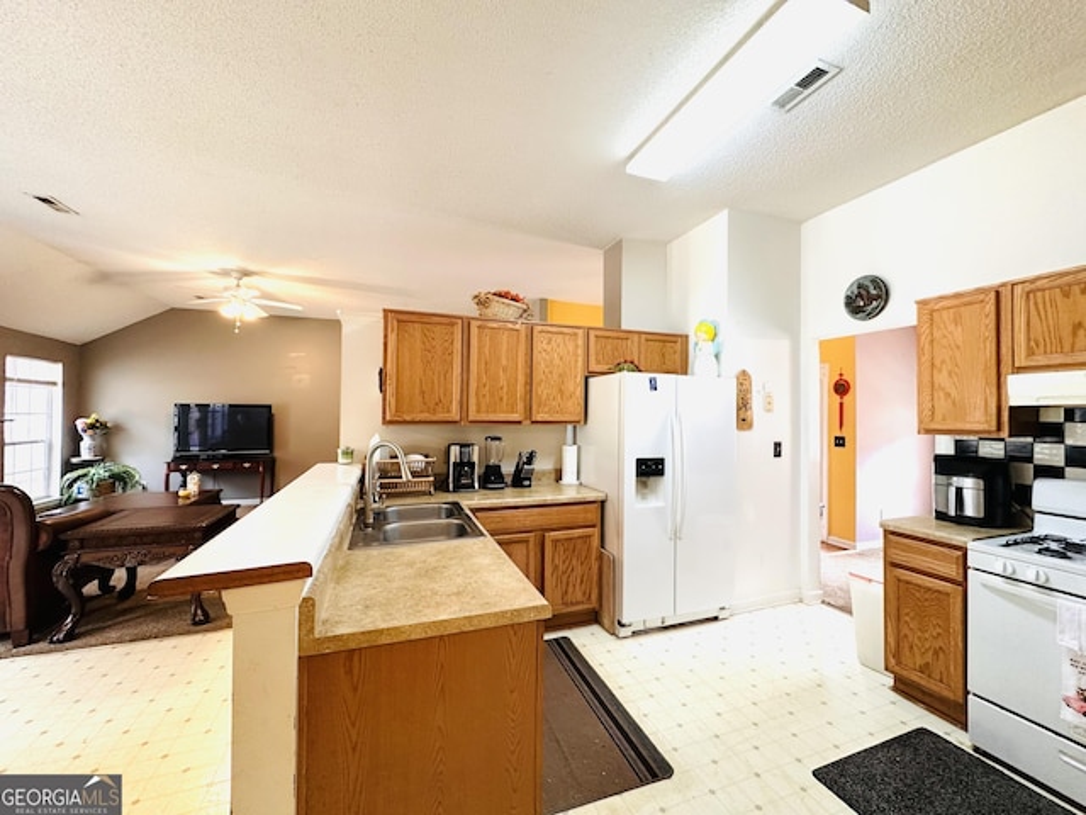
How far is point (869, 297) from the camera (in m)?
3.000
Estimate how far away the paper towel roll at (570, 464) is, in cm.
347.5
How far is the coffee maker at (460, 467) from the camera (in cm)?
322.9
